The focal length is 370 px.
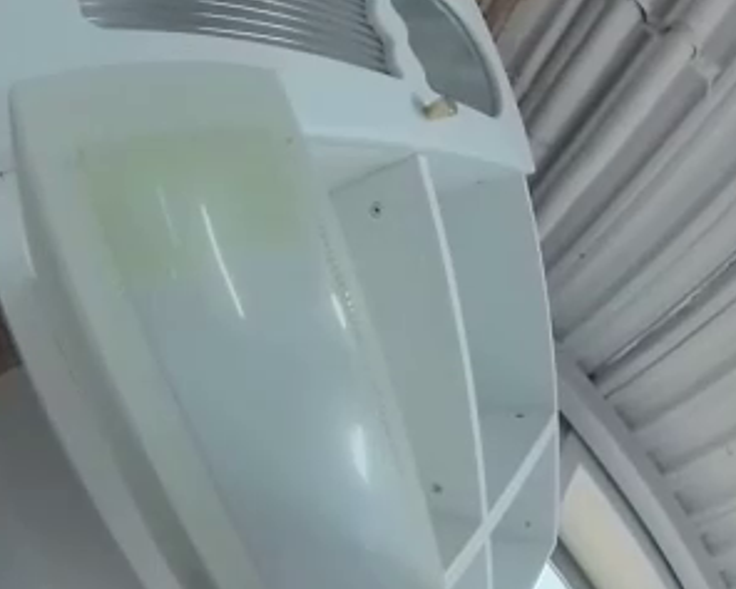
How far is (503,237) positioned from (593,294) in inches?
41.97

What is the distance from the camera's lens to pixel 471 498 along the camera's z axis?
0.365 m

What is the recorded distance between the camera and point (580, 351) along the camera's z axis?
1.494 metres

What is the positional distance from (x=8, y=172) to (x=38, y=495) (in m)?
0.693

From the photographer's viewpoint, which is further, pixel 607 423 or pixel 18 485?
pixel 607 423

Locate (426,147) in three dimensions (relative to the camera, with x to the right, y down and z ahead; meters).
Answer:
(0.049, -0.122, 0.325)

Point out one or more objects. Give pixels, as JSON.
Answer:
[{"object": "slab", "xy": [287, 421]}]

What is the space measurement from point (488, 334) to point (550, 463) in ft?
0.826

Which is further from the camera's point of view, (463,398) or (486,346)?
(486,346)

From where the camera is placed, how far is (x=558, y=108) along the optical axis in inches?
39.84

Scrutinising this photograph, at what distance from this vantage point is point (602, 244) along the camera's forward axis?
4.495ft

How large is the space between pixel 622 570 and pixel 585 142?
1.506 m

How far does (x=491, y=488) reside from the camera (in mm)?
421

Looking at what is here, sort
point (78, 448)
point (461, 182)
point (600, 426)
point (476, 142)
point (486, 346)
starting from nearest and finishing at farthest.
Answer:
point (78, 448) < point (476, 142) < point (461, 182) < point (486, 346) < point (600, 426)

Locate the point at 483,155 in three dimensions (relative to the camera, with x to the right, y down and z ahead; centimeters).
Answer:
(12.4, -15.2, 42.0)

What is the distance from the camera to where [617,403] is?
55.76 inches

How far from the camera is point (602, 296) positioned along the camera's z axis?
4.645ft

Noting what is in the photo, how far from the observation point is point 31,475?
46.1 centimetres
